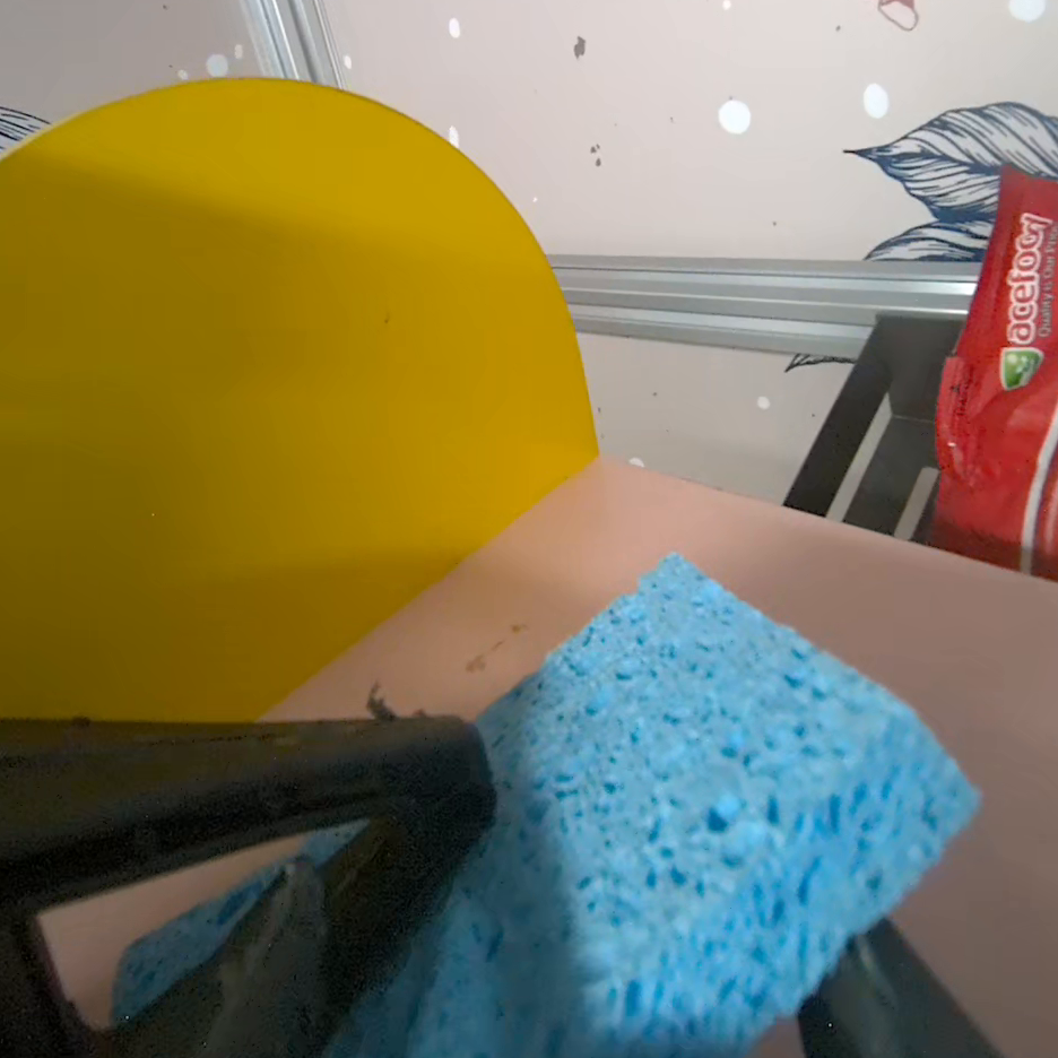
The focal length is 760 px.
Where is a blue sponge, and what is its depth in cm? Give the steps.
Pixel: (738, 800)
Edges: (496, 820), (744, 1056)
Apparent span = sqrt((744 - 496)^2 + (1056 - 820)^2) = 342 px
Actual span: about 4.4 cm
Depth = focal length * actual span / apparent span = 760 * 4.4 / 342 = 9.8 cm
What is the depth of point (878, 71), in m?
0.336
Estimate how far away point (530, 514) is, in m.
0.247
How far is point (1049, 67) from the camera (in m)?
0.298
